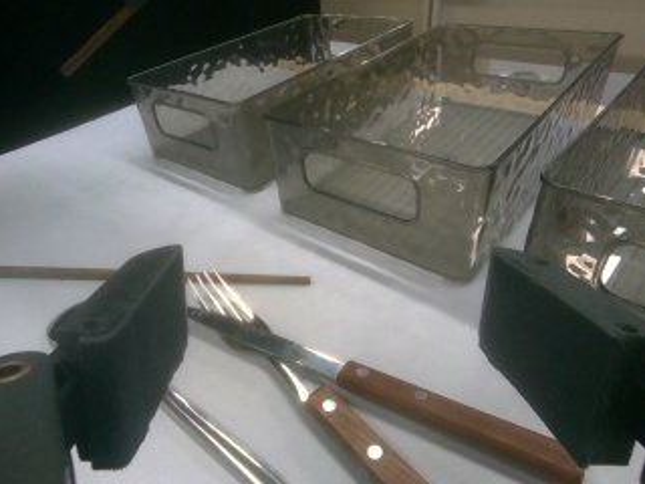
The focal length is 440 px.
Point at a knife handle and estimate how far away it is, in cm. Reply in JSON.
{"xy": [527, 448], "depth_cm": 16.5}
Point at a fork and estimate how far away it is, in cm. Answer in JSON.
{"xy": [214, 297], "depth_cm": 27.0}
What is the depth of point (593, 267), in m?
0.19
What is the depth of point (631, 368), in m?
0.07
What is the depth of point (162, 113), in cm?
38.9
